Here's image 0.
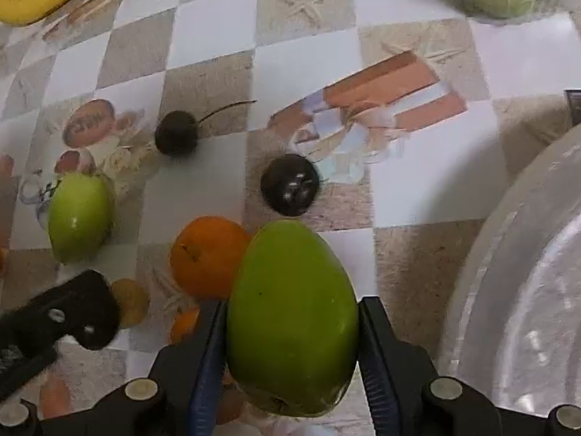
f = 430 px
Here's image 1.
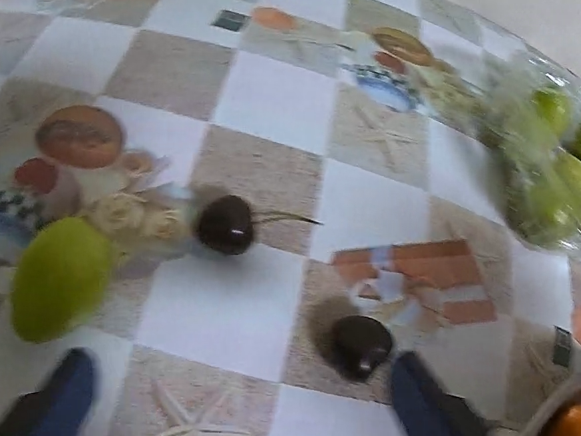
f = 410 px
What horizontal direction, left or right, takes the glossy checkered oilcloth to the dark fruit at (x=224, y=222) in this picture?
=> Right.
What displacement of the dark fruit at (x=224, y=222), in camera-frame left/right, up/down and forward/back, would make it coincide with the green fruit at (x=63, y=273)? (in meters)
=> Left: 0.060 metres / down: 0.020 metres / back: 0.033 metres.
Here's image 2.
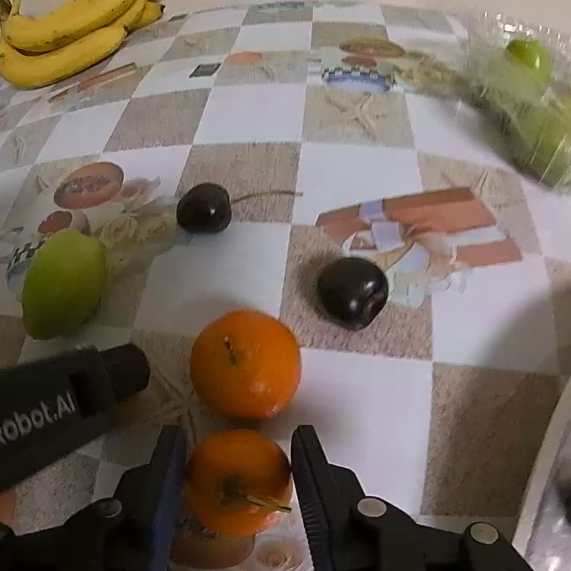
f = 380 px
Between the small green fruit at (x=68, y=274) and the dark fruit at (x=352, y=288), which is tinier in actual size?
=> The dark fruit.
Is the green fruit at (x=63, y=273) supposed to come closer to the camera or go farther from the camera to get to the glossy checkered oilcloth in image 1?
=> Farther.
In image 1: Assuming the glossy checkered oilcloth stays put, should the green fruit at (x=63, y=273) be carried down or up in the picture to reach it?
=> Up.
